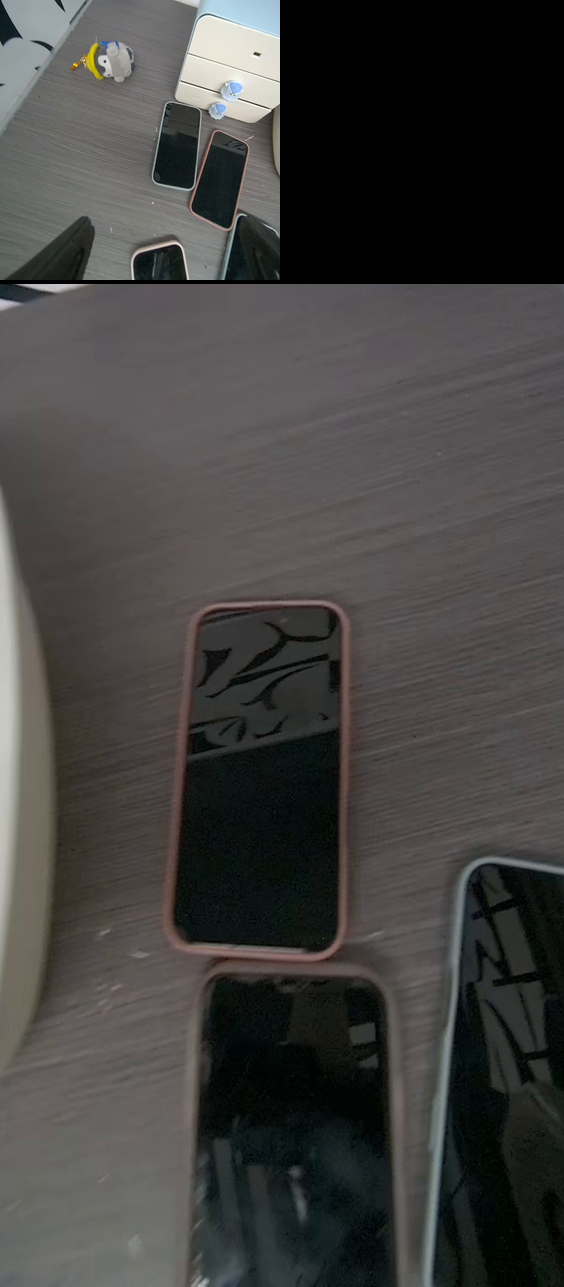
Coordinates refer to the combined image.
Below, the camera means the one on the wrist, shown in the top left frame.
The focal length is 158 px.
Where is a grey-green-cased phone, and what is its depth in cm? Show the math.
Location: (176, 146)
Edges: (171, 187), (185, 104)
Size in the image = √((185 - 171)² + (187 - 104)²) = 84 px
Actual size ≈ 15.1 cm
Depth = focal length × actual size / size in the image = 158 × 15.1 / 84 = 28.4 cm
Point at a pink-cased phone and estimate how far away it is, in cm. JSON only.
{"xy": [220, 178], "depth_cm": 27.5}
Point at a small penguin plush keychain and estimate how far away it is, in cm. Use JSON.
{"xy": [112, 61], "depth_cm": 27.5}
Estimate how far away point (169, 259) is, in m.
0.22
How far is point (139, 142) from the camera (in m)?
0.28
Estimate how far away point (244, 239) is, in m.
0.10
